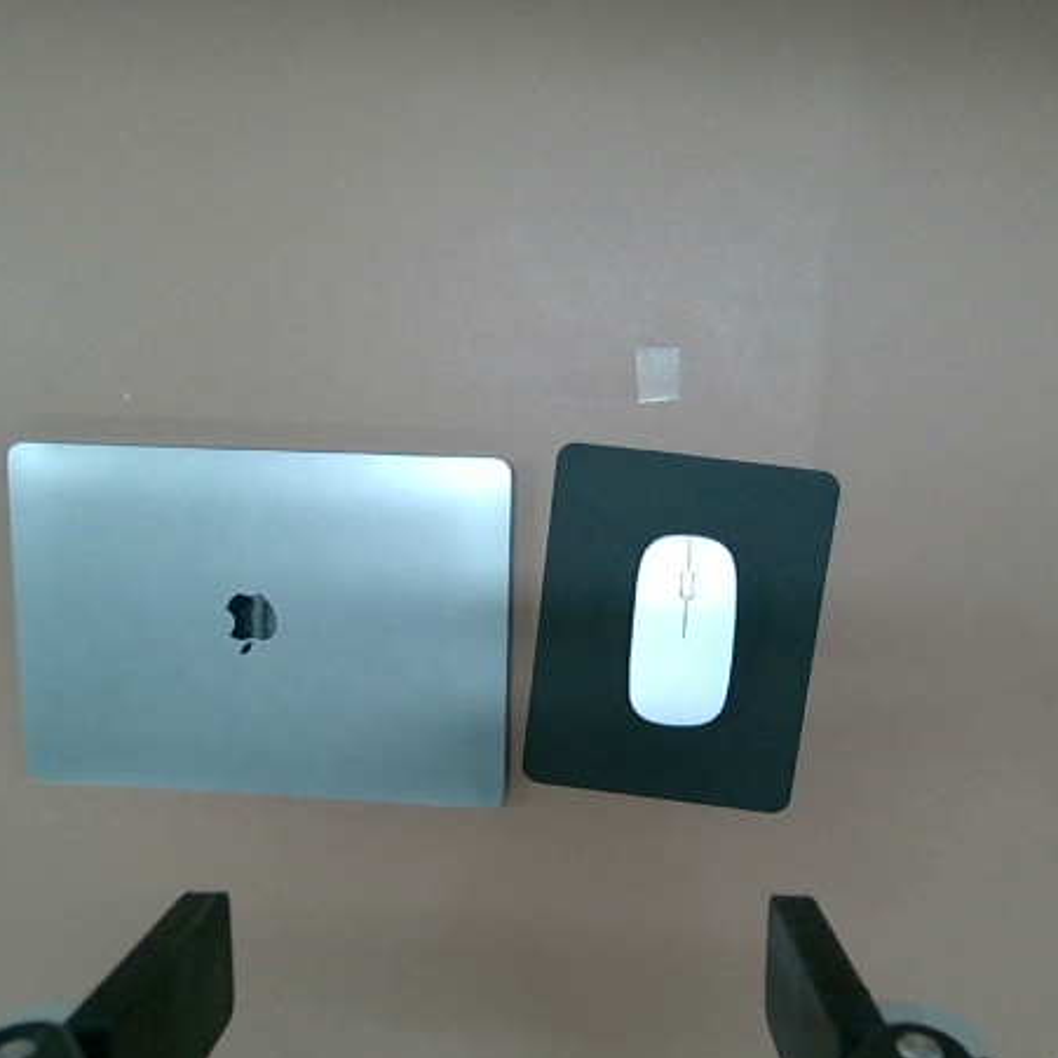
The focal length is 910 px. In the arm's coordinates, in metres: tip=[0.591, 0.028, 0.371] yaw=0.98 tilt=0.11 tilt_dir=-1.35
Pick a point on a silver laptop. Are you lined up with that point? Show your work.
Silver laptop: pixel (247, 620)
Where the gripper would land: (591, 570)
Error right in the picture ~ -0.205 m
Error up in the picture ~ -0.025 m
Picture right, in the arm's axes = (cos(yaw), sin(yaw)) = (cos(0.98), sin(0.98)) = (0.557, 0.830)
Picture up, in the arm's axes = (-sin(yaw), cos(yaw)) = (-0.830, 0.557)
Move = error right * picture right + error up * picture up = -0.205 * (0.557, 0.830) + (-0.025) * (-0.830, 0.557) = (-0.093, -0.184) m
New position = tip + move = (0.591, 0.028) + (-0.093, -0.184) = (0.498, -0.156) m
Distance to move = sqrt((-0.093)**2 + (-0.184)**2) = 0.206 m
Lined up (within 0.02 m)? 0.206 >= 0.02, so no
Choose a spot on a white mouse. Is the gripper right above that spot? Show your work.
White mouse: pixel (688, 585)
Where the gripper would land: (591, 570)
Error right in the picture ~ 0.057 m
Error up in the picture ~ -0.009 m
Picture right, in the arm's axes = (cos(yaw), sin(yaw)) = (cos(0.98), sin(0.98)) = (0.557, 0.830)
Picture up, in the arm's axes = (-sin(yaw), cos(yaw)) = (-0.830, 0.557)
Move = error right * picture right + error up * picture up = 0.057 * (0.557, 0.830) + (-0.009) * (-0.830, 0.557) = (0.039, 0.042) m
New position = tip + move = (0.591, 0.028) + (0.039, 0.042) = (0.630, 0.070) m
Distance to move = sqrt(0.039**2 + 0.042**2) = 0.057 m
Lined up (within 0.02 m)? 0.057 >= 0.02, so no
